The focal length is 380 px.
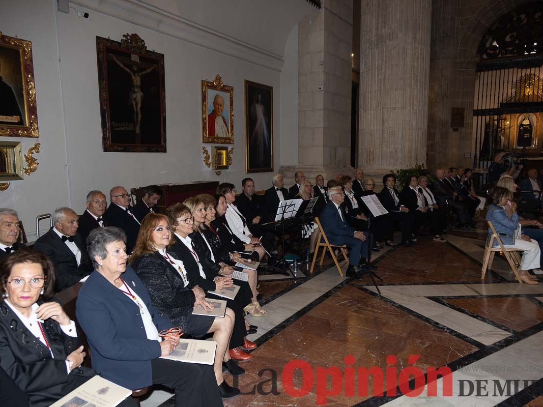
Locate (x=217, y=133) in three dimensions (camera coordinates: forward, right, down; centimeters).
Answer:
(862, -122, -157)

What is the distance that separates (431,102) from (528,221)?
10.8 m

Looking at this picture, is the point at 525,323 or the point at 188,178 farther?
the point at 188,178

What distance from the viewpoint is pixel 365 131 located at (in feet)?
32.1

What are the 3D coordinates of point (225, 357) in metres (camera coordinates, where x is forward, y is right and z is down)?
(3.31, -0.40, 1.33)

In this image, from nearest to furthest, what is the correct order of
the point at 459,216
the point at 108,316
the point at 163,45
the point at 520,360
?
the point at 108,316
the point at 520,360
the point at 163,45
the point at 459,216

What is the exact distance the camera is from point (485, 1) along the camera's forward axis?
14916 mm

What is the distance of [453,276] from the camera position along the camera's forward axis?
582cm

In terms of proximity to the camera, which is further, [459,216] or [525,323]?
[459,216]

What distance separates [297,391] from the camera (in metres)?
3.02

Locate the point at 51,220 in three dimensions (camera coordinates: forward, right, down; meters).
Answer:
(5.76, -3.26, 0.25)

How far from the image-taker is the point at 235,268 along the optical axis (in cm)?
450

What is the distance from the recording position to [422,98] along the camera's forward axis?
9.46 m

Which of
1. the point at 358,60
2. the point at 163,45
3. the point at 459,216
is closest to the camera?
the point at 163,45

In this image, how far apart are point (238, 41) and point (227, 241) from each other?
585 cm

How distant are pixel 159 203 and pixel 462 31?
1467 centimetres

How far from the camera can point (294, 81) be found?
34.0 ft

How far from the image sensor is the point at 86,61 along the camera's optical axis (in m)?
5.95

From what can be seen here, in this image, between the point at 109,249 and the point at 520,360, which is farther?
the point at 520,360

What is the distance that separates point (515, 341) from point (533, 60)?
15.4 m

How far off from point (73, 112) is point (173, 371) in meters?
4.83

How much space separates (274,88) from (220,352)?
852 centimetres

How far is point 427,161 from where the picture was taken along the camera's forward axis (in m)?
15.7
